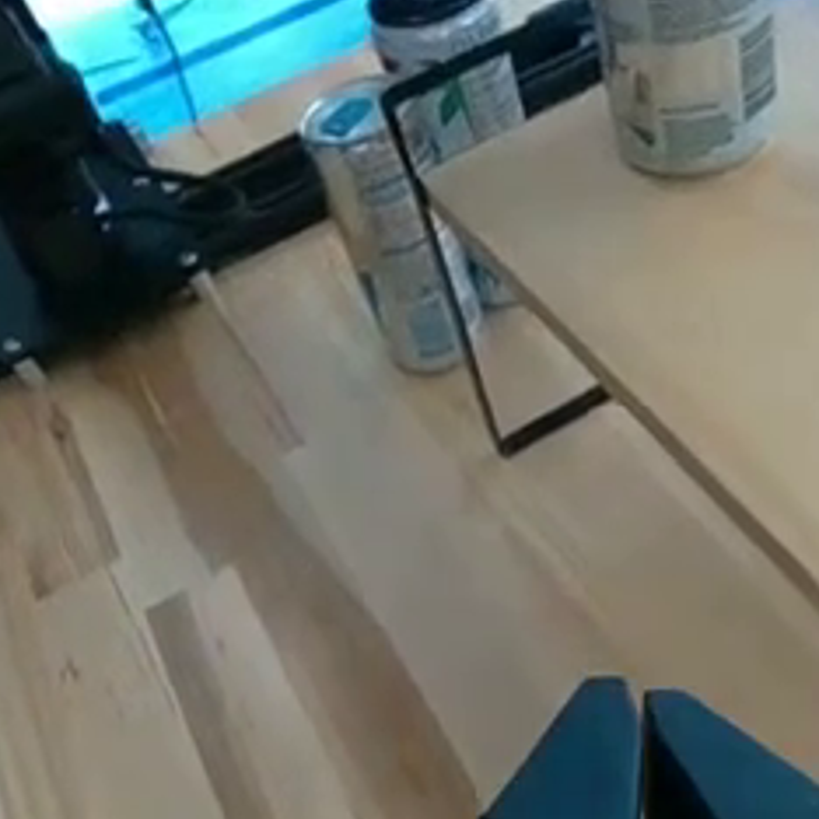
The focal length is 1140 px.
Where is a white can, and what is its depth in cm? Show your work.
Pixel: (341, 131)
Edges: (337, 87), (451, 366)
Span in the image = sqrt((451 - 337)^2 + (366 - 87)^2) = 301 px
Physical span: about 13.9 cm
Distance from the camera = focal length * physical span / span in the image = 1140 * 13.9 / 301 = 52.6 cm
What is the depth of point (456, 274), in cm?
53.8
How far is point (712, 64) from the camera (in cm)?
36.6
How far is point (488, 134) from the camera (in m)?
0.455
